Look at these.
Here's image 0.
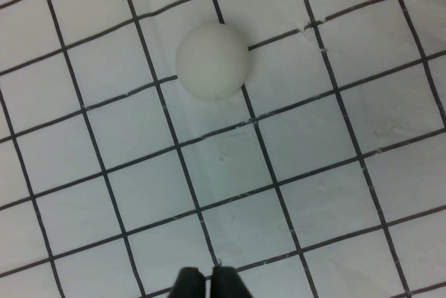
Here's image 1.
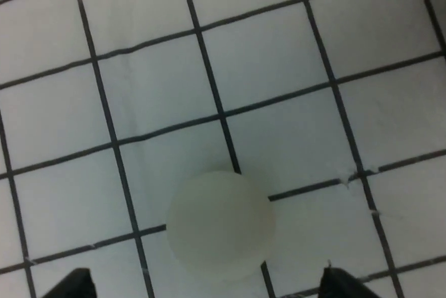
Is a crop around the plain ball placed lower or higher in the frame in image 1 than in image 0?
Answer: lower
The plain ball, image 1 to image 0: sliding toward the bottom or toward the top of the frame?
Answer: toward the top
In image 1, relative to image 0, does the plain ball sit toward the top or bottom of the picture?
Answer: bottom
